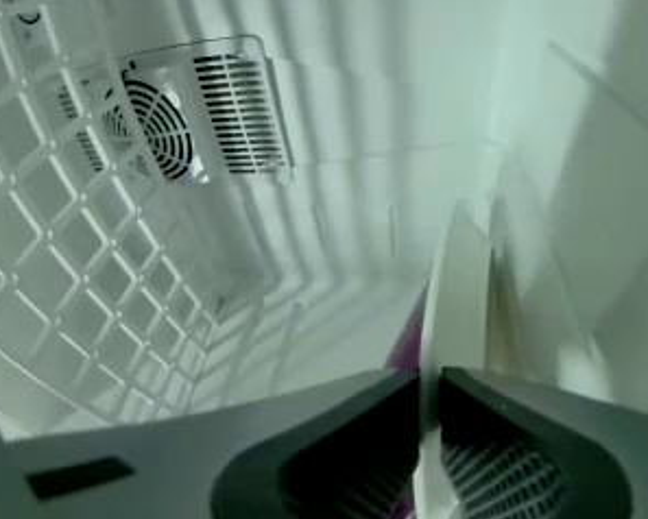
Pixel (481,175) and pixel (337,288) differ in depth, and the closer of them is pixel (481,175).
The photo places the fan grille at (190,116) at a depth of 215 mm.
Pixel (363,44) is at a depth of 156 mm.
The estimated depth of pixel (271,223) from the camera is 283 mm.
